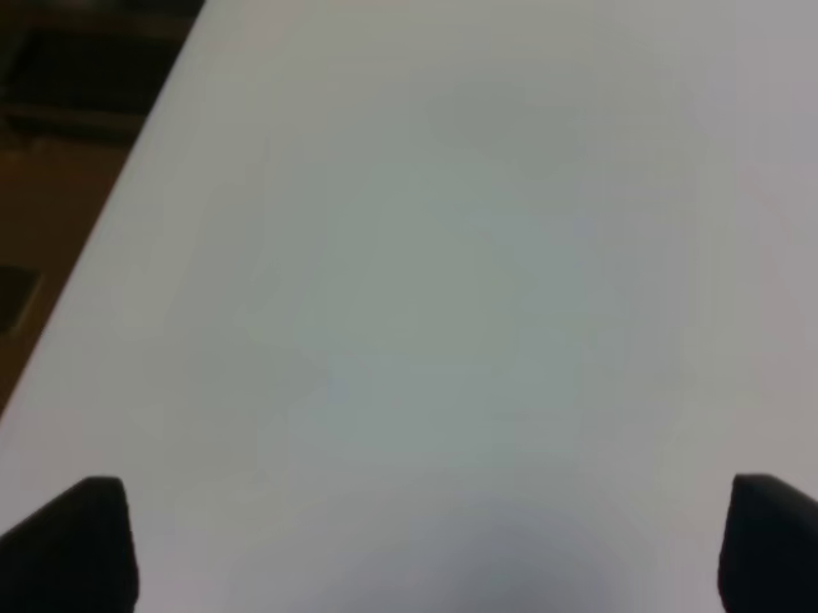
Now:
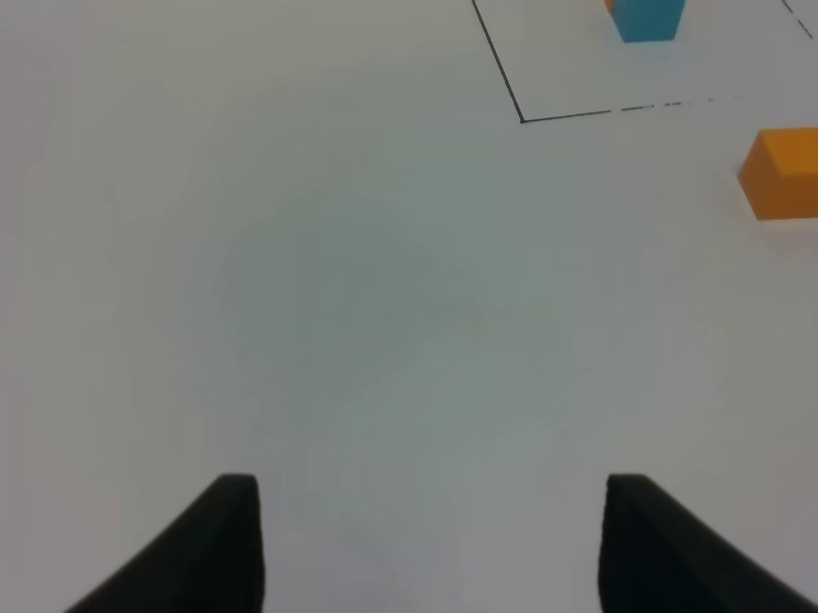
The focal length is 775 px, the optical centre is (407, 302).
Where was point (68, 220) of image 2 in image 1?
[379, 203]
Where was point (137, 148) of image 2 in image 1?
[452, 131]
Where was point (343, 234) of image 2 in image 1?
[646, 288]
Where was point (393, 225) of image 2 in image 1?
[702, 290]
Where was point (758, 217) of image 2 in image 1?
out of view
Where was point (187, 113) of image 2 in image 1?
[506, 97]
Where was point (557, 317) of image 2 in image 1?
out of view
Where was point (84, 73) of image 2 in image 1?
[412, 25]
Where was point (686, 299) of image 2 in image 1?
out of view
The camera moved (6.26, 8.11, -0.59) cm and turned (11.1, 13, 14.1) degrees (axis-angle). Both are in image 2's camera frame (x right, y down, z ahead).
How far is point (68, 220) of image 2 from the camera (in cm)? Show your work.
Same point in image 1: (379, 203)
Lens distortion: small
With the camera's turn undone = (379, 203) rotated by (-11.1, -13, -14.1) degrees = (195, 384)
Parallax in y = 384 - 220 = 164 px
Pixels from centre = 384 - 302 = 82 px
Depth = (focal length · move down - pixels from centre · move ahead) / parallax = (775 · 8.11 - 82 · (-0.59)) / 164 = (6285.25 - (-48.38)) / 164 = 6333.63 / 164 = 38.6 cm
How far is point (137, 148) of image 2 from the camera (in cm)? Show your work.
Same point in image 1: (452, 131)
Lens distortion: small
With the camera's turn undone = (452, 131) rotated by (-11.1, -13, -14.1) degrees = (252, 297)
Parallax in y = 297 - 148 = 149 px
Pixels from centre = 297 - 302 = -5 px
Depth = (focal length · move down - pixels from centre · move ahead) / parallax = (775 · 8.11 - (-5) · (-0.59)) / 149 = (6285.25 - 2.95) / 149 = 6282.3 / 149 = 42.2 cm
